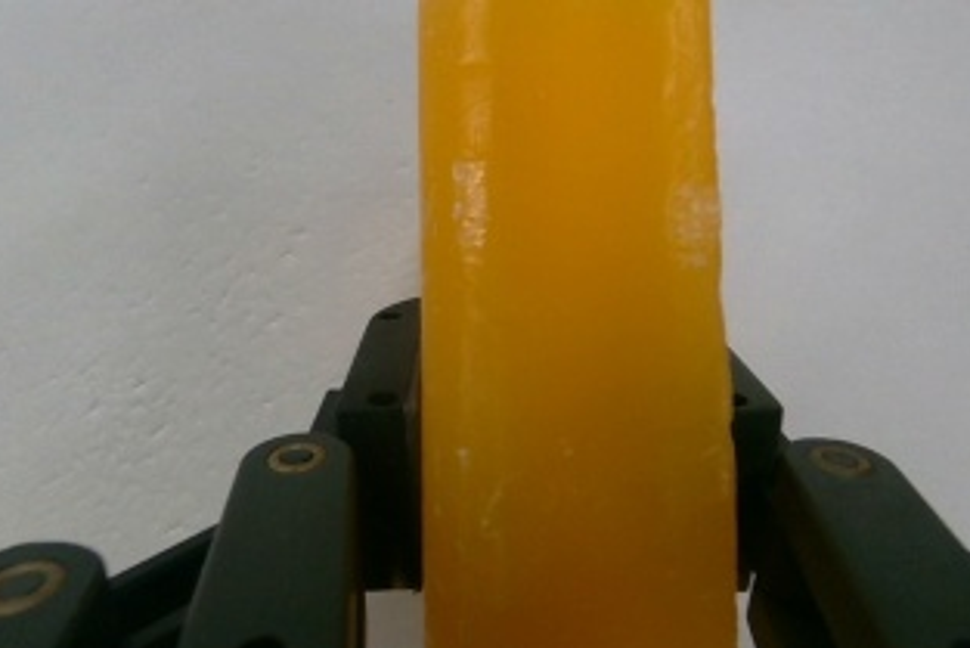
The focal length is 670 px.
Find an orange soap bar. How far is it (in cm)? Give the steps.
Location: (581, 537)
Opposite edges: (422, 373), (726, 370)
Span in the image = √((726 − 422)² + (373 − 370)²) = 304 px
Actual span ≈ 3.4 cm
Distance from the camera = focal length × actual span ÷ span in the image = 670 × 3.4 ÷ 304 = 7.5 cm
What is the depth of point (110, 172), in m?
0.128
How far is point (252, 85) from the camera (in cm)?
13.1
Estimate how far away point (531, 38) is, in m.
0.076
